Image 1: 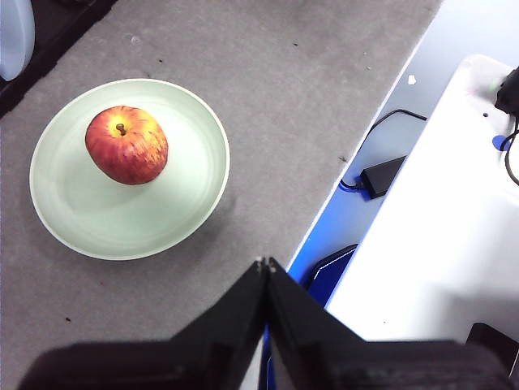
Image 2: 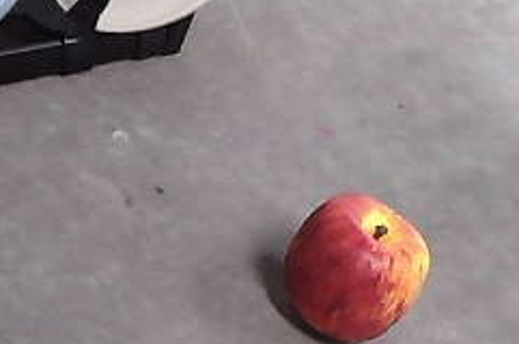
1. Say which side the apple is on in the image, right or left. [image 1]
left
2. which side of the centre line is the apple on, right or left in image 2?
right
